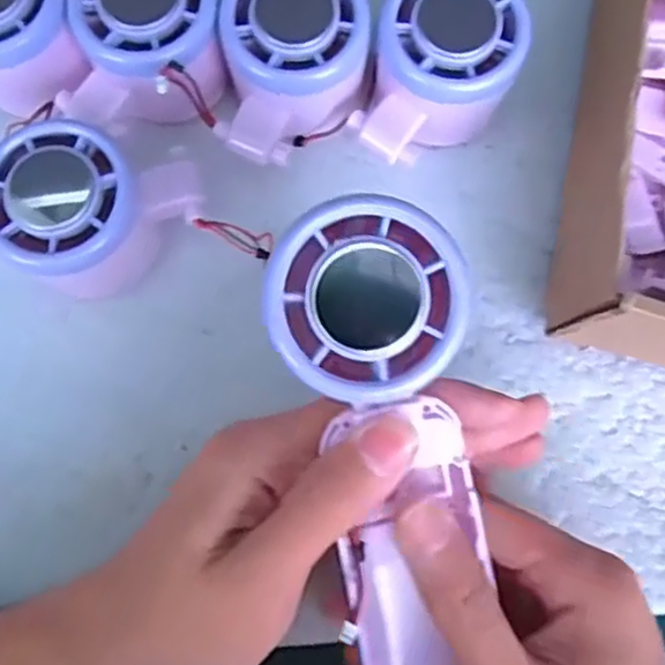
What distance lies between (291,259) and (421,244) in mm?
35

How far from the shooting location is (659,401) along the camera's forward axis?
0.306m

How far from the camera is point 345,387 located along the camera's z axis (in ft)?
0.687

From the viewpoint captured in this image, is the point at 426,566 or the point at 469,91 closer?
the point at 426,566

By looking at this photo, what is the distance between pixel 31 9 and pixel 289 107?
3.94 inches

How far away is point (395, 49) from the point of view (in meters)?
0.278

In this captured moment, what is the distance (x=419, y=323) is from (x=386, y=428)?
0.033m

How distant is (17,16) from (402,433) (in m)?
0.204

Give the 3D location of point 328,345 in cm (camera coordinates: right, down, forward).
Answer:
(-0.1, 0.3, 20.6)

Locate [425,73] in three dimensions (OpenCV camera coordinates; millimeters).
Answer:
(34, -95, 277)

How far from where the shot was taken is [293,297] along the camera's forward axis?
0.205 m

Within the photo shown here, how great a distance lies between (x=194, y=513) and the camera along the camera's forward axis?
0.232m

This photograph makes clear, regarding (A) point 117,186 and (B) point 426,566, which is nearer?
(B) point 426,566

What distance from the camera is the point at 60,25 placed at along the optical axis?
28.2 centimetres

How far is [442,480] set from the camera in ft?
0.779

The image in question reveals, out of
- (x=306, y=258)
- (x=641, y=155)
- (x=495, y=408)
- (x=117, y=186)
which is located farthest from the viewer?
(x=641, y=155)

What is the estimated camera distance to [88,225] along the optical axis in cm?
26.8

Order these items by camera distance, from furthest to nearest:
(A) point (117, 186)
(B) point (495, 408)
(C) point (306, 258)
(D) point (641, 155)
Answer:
(D) point (641, 155) → (A) point (117, 186) → (B) point (495, 408) → (C) point (306, 258)

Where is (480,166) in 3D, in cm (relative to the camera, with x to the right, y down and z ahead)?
(6.2, -6.9, 31.9)

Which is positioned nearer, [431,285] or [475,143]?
[431,285]

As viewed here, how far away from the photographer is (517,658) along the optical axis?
0.721 ft

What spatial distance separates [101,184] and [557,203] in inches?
7.05

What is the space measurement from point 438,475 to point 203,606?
0.077 m
